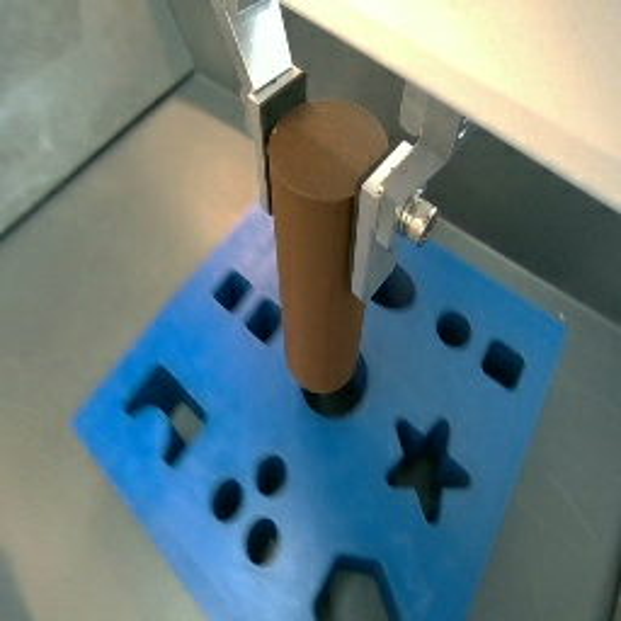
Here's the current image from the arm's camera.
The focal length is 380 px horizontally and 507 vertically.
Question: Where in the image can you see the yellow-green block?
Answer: I'd need a view that shows the yellow-green block, and this one doesn't.

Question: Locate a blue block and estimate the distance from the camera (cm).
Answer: (183, 389), 25 centimetres

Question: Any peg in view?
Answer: Yes.

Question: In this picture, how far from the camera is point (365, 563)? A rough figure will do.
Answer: Roughly 20 centimetres from the viewpoint.

